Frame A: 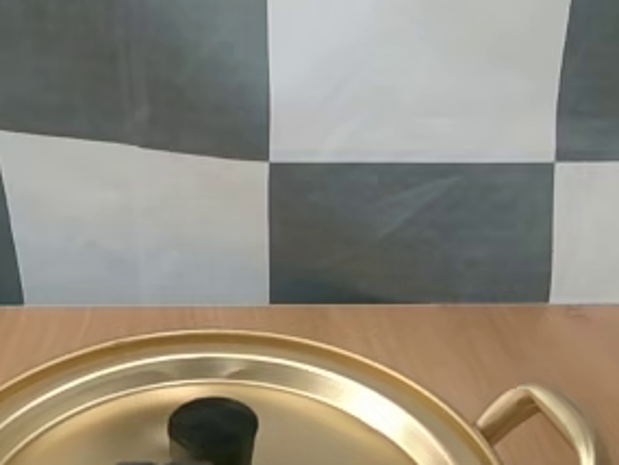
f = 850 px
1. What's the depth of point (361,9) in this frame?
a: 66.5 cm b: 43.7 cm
b: 43.7 cm
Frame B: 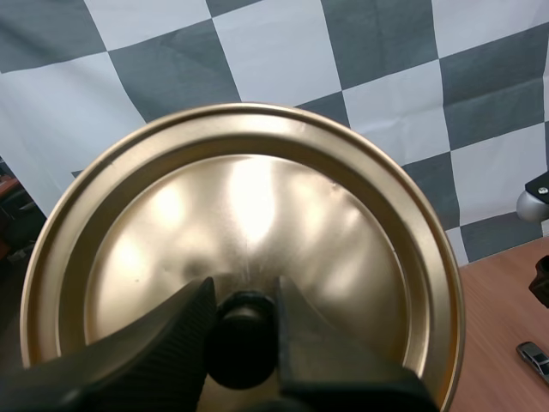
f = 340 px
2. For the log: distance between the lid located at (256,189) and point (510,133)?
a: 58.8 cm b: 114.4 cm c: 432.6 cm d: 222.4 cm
a: 58.8 cm
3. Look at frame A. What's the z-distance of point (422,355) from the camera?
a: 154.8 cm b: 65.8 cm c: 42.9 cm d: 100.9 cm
c: 42.9 cm
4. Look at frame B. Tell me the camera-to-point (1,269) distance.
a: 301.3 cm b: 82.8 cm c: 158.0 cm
a: 301.3 cm
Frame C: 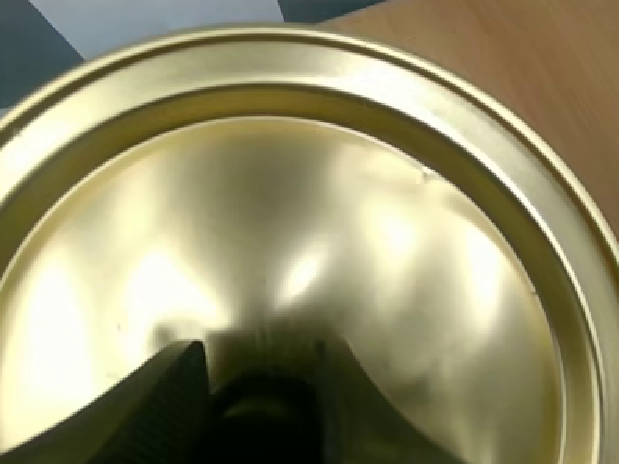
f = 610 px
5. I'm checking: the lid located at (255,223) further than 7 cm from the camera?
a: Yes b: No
a: Yes
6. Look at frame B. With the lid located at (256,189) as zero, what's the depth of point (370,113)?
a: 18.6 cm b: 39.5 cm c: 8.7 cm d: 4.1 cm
b: 39.5 cm
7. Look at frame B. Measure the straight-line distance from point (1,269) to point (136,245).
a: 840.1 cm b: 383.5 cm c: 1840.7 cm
b: 383.5 cm
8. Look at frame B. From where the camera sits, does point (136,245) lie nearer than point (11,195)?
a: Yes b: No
a: Yes
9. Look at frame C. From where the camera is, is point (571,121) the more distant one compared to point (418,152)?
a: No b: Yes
b: Yes
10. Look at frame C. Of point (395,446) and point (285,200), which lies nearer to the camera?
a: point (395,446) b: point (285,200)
a: point (395,446)
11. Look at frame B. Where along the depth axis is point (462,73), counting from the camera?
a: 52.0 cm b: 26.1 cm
a: 52.0 cm
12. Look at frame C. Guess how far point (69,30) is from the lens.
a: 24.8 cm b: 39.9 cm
b: 39.9 cm
